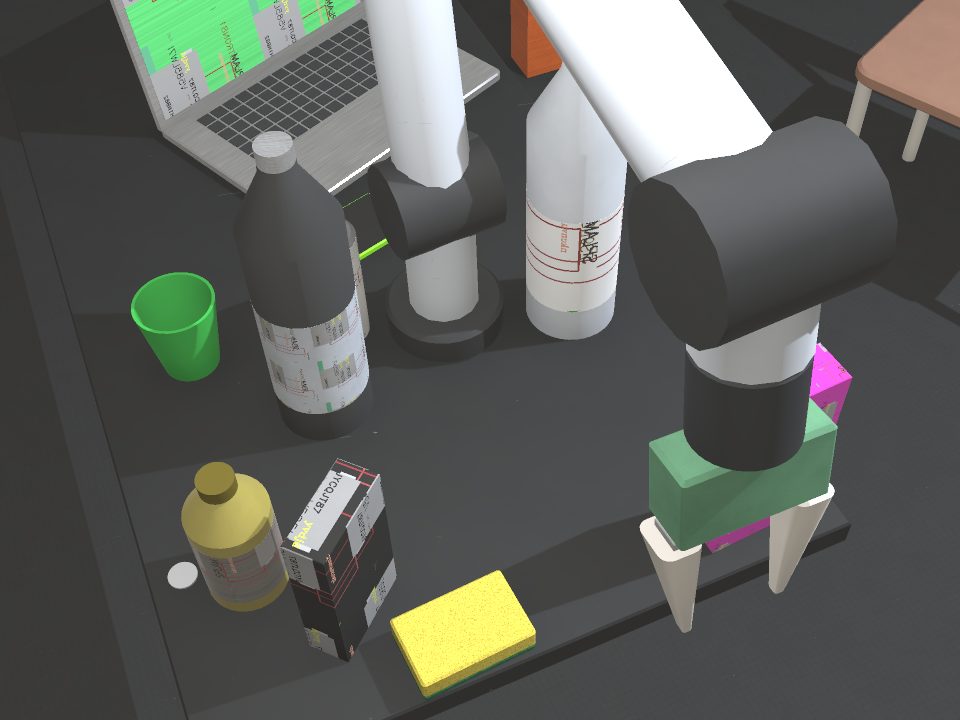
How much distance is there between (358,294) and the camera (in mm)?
1100

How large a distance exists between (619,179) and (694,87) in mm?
441

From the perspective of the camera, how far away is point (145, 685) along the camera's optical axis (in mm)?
1881

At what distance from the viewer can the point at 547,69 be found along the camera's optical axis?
286.2 cm

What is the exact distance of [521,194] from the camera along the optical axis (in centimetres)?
128.0

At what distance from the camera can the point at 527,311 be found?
116.3cm

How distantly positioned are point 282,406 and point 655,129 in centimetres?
57.6

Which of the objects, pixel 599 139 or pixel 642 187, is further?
pixel 599 139

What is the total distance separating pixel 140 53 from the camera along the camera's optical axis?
128.5 centimetres

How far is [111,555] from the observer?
6.680 feet

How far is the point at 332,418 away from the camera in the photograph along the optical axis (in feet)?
3.456

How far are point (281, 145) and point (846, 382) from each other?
455mm

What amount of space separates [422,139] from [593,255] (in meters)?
0.198

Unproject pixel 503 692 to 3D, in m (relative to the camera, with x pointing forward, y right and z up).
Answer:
(1.857, 0.037, -0.525)

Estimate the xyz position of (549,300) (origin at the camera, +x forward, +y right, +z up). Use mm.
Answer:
(1111, 66, 56)

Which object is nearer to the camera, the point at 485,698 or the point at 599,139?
the point at 599,139

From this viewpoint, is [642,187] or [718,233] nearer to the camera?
[718,233]

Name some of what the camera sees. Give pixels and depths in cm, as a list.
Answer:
- laptop (267, 81): 140.0 cm
- box (341, 559): 84.6 cm
